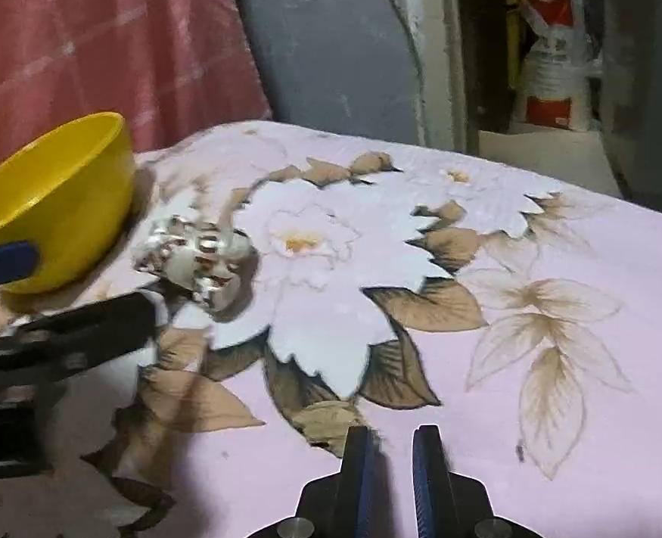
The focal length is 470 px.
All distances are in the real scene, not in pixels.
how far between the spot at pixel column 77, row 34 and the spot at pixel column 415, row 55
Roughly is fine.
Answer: about 394 millimeters
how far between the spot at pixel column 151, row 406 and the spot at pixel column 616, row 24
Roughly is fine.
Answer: about 1243 millimeters
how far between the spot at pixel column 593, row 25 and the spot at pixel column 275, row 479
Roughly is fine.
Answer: about 1487 millimeters
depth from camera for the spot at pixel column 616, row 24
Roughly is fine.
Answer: about 882 millimeters
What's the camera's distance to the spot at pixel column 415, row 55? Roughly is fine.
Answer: about 540 millimeters
